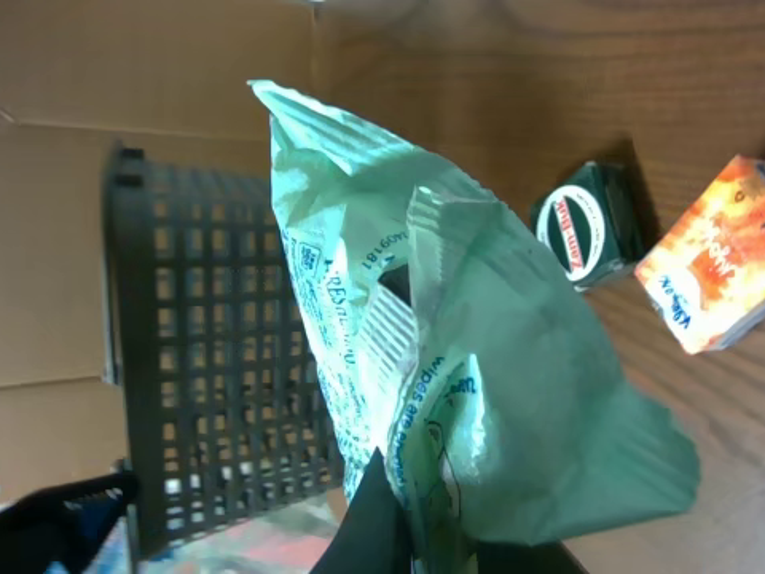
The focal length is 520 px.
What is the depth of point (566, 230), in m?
0.305
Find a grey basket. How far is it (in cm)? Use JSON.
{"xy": [211, 364], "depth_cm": 47.7}
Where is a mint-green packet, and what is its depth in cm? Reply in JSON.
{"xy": [472, 381], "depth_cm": 6.1}
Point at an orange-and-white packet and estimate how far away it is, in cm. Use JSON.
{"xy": [753, 241], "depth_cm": 20.4}
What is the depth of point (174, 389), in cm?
46.3
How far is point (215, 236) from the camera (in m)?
0.453
